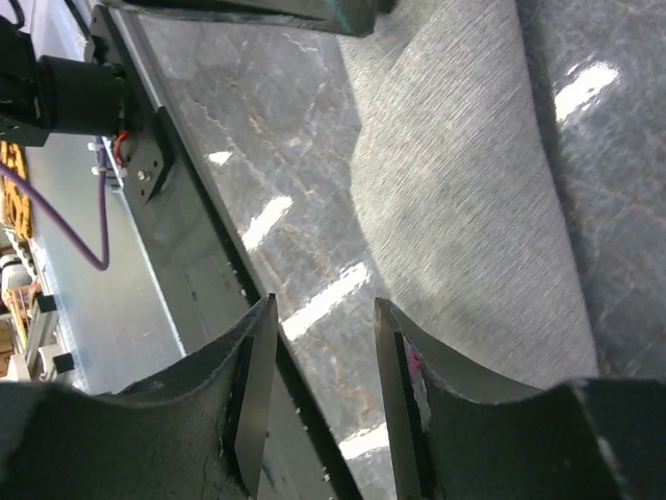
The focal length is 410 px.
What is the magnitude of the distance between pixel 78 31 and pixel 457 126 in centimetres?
49.6

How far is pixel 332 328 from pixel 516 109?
15.1 cm

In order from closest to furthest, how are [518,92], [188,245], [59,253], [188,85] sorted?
[518,92], [188,85], [188,245], [59,253]

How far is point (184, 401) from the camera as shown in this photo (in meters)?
0.06

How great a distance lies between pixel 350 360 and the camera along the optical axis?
0.761ft

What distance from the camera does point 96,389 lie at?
22.85 inches

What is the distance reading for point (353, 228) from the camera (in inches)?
8.54

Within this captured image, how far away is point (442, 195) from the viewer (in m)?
0.14

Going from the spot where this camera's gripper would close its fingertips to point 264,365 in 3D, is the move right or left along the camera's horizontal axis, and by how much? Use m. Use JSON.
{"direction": "left", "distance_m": 0.017}

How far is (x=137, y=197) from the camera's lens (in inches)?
15.07

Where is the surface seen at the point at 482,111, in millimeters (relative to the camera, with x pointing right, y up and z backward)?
(50, 46, -135)

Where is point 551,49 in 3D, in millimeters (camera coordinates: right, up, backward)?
(78, 71, -143)

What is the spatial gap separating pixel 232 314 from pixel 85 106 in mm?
217

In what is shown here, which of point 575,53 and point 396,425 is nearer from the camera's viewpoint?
point 396,425

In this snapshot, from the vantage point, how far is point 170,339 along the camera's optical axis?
1.268ft

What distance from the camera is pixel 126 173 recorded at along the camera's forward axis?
393 millimetres

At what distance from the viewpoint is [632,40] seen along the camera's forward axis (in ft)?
0.42

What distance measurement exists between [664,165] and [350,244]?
0.14 m

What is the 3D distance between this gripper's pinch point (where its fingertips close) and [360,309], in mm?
75

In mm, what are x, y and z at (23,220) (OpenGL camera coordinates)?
(-545, 54, -713)

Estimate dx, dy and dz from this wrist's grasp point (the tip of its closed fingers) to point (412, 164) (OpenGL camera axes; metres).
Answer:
(0.032, 0.053, 0.000)

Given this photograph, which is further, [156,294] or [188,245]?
[156,294]

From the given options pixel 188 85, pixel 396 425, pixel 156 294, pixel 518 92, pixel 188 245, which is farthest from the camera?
pixel 156 294

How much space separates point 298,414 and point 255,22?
0.23 m

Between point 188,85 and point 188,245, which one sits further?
point 188,245

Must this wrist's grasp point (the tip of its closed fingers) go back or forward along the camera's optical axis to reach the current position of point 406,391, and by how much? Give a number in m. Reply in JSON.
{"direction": "back", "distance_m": 0.058}

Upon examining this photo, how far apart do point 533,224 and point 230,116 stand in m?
0.22
